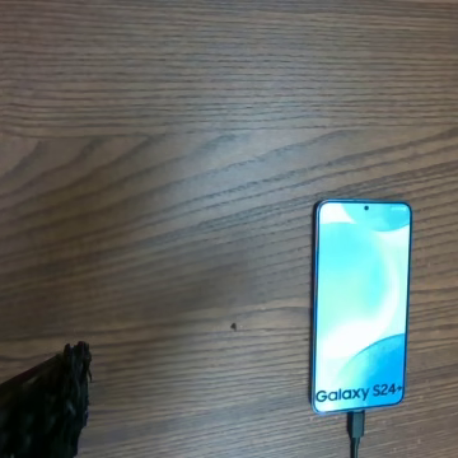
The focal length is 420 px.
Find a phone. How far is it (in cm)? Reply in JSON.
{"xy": [361, 249], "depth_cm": 30.3}
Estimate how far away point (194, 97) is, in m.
0.274
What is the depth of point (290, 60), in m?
0.288
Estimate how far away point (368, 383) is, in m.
0.312
